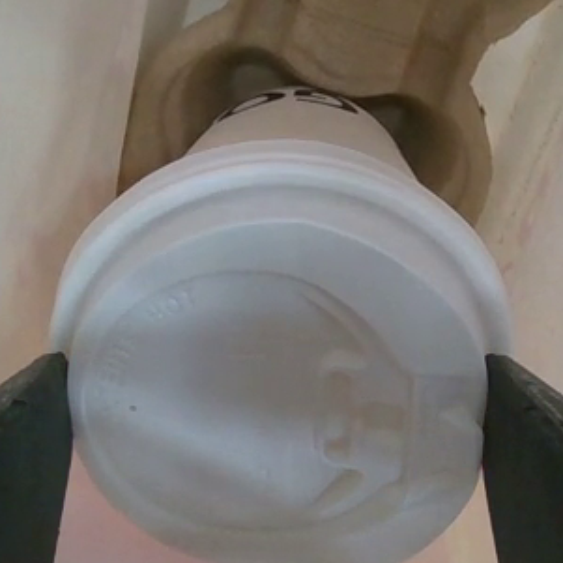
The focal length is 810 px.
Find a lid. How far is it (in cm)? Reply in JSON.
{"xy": [281, 318], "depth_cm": 12.8}
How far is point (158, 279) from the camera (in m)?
0.127
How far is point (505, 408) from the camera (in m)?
0.127
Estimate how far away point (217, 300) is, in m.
0.128
